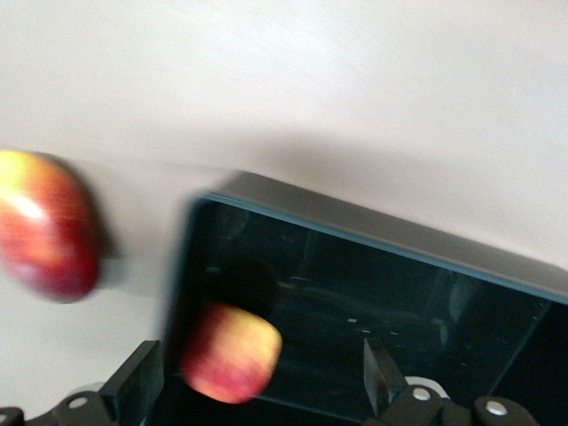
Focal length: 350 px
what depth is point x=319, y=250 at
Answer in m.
0.292 m
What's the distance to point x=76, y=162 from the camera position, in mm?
273 mm
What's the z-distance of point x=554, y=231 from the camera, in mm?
283 mm
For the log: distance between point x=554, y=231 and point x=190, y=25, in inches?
12.9 in
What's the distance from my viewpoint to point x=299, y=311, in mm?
315 mm
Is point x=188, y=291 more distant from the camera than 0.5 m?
no
